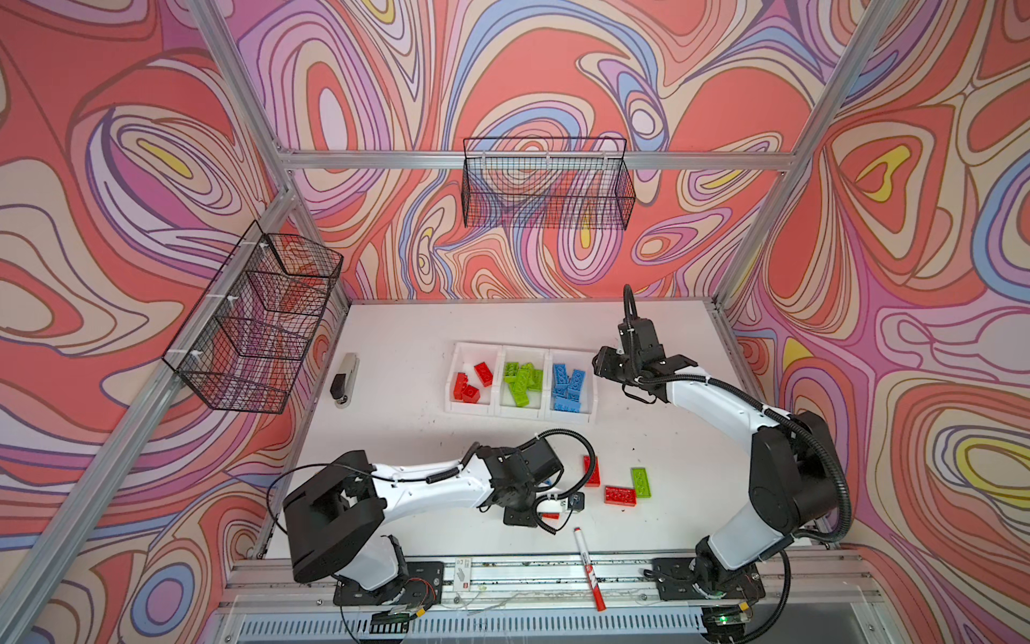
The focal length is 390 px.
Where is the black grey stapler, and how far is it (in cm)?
(341, 387), 98.2 cm
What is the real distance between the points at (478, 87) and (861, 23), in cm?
74.5
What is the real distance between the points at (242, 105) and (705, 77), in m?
0.962
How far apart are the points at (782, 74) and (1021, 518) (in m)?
0.853
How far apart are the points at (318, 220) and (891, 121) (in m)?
1.256
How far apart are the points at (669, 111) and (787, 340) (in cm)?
61.9
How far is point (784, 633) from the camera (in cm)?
70.0
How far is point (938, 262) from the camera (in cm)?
62.3
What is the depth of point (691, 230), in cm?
111.1
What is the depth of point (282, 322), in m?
0.947
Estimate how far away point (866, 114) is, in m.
0.763
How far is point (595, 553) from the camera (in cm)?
78.9
